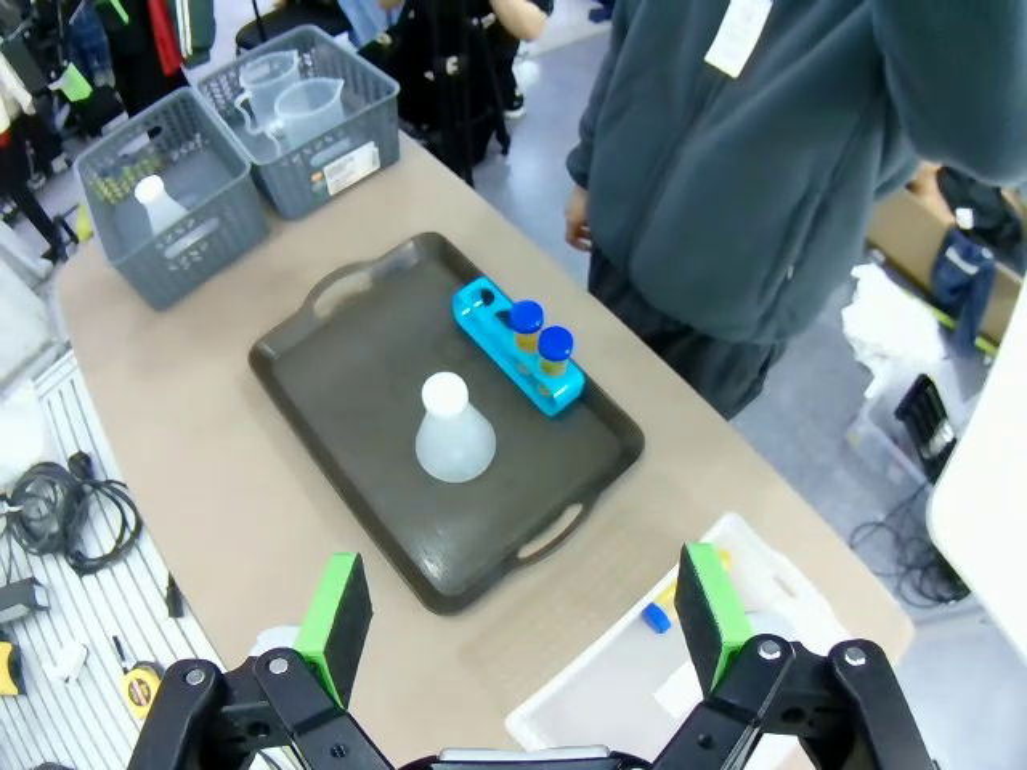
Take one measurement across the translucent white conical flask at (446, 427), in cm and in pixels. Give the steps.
Real span ~ 7.2 cm
Edge pixels: (419, 427), (491, 427)
Span in the image = 491 - 419 = 72 px
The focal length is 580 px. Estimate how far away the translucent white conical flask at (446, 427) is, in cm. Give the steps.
Distance from the camera = focal length * real span / span in the image = 580 * 7.2 / 72 = 58.0 cm
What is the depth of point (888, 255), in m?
1.885
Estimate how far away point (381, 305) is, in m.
0.696
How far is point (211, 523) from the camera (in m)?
0.580
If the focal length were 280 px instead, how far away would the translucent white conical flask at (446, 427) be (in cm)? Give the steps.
Distance from the camera = focal length * real span / span in the image = 280 * 7.2 / 72 = 28.0 cm
